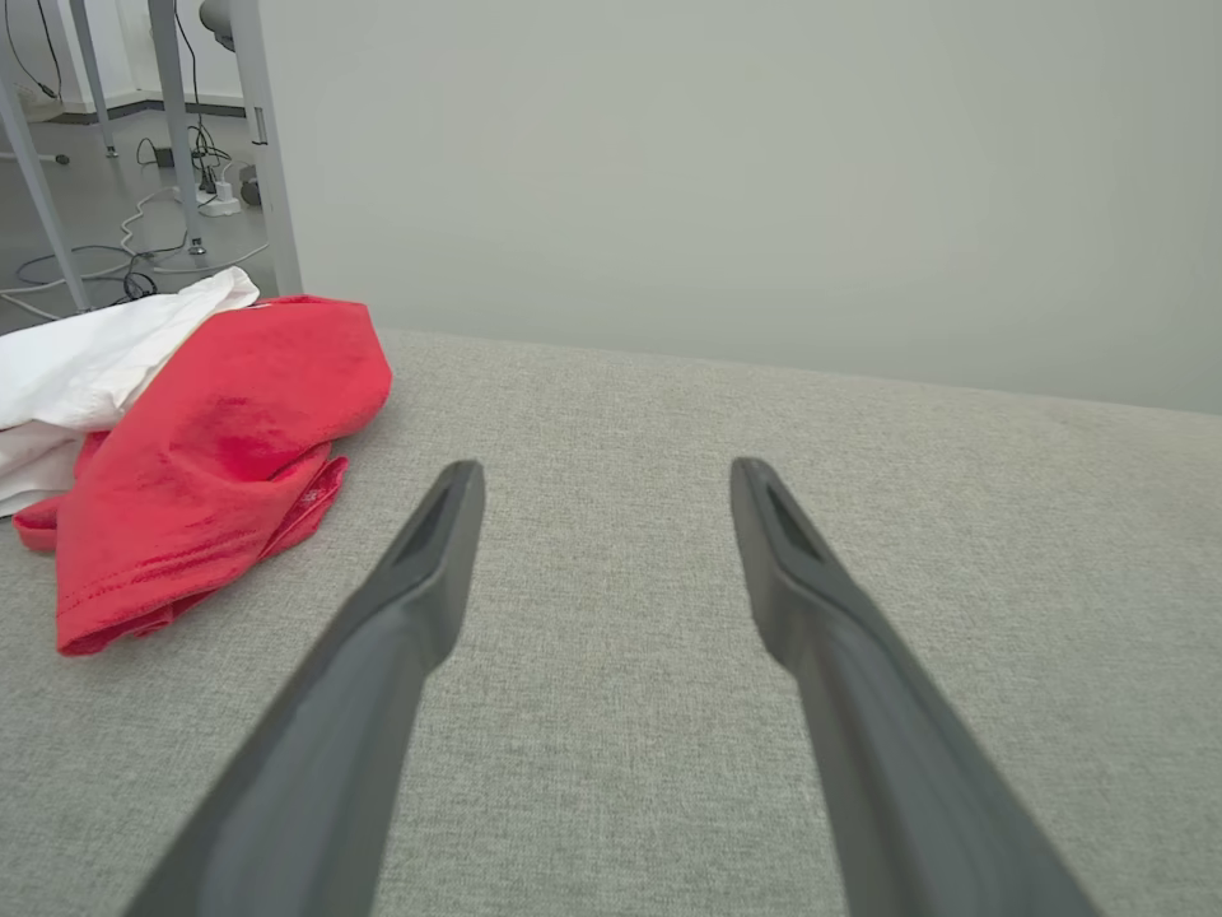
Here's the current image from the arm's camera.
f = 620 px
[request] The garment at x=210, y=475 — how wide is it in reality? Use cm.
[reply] 7.7 centimetres.
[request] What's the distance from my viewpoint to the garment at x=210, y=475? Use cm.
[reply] 23.1 centimetres.
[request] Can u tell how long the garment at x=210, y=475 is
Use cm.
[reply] 18.5 centimetres.
